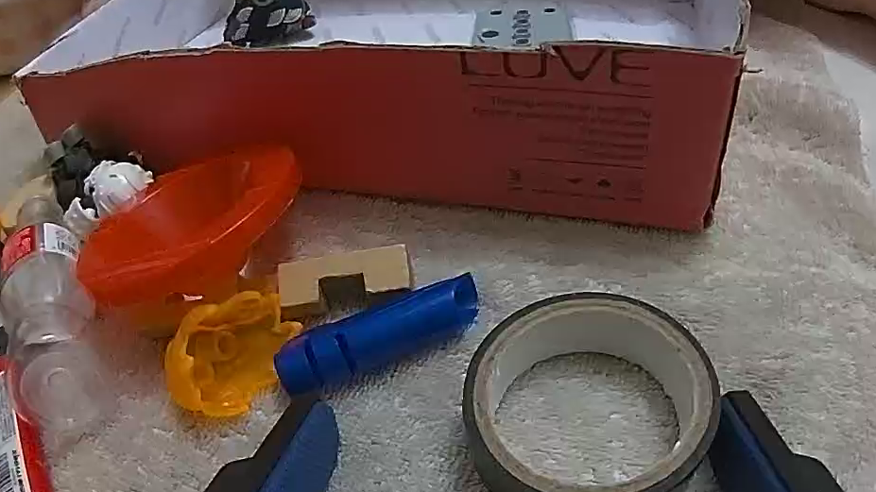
Operator: If you packed items into a bag while scanning the picture left to right, would the blue cylinder at pixel 368,340 go in after the grey tape roll?
Robot: no
Operator: With col = 1 - int(2 * x / width), which index would the grey tape roll get, column 1 or column 0?
Robot: column 0
